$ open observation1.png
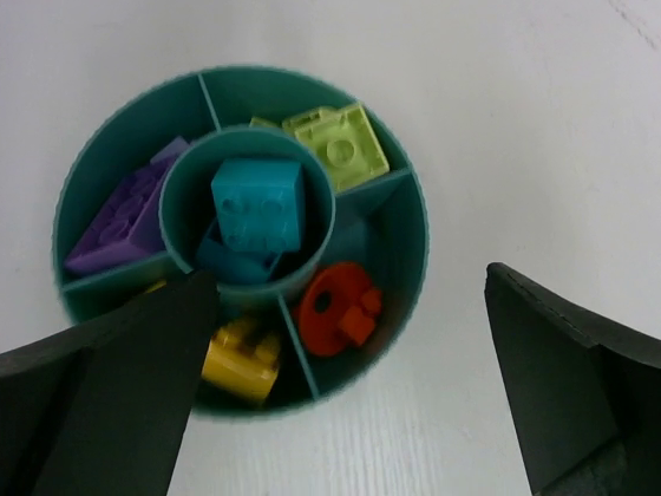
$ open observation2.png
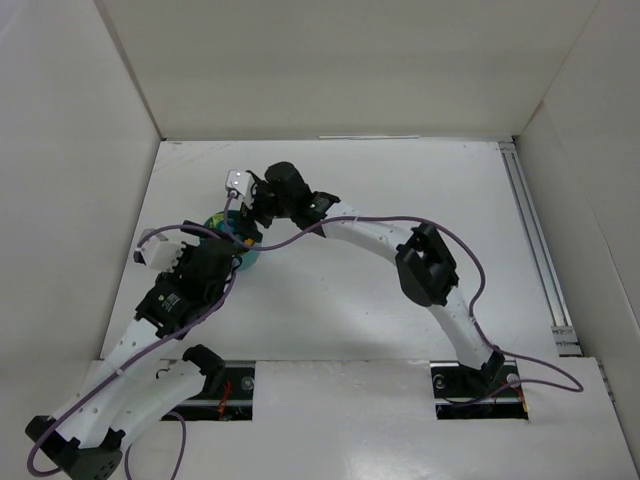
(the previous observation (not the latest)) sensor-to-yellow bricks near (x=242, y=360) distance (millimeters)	179
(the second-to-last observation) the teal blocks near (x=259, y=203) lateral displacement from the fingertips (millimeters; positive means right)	-36
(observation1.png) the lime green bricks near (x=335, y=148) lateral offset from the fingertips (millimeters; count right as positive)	-8
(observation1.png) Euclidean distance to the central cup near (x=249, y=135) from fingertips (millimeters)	71
